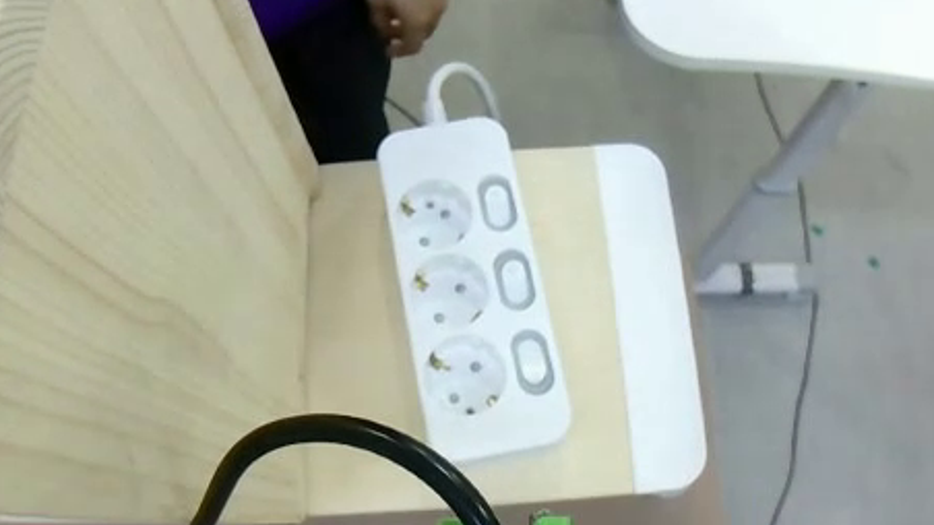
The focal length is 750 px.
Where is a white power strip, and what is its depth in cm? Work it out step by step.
Pixel: (494, 397)
Edges: (403, 302), (538, 275)
Apparent span = √((538 - 403)² + (302 - 275)²) = 138 px
Real span ≈ 6.7 cm
Distance from the camera = focal length × real span / apparent span = 750 × 6.7 / 138 = 36.4 cm
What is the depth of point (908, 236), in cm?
144.4
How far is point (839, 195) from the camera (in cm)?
146.6
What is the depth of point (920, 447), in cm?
134.1
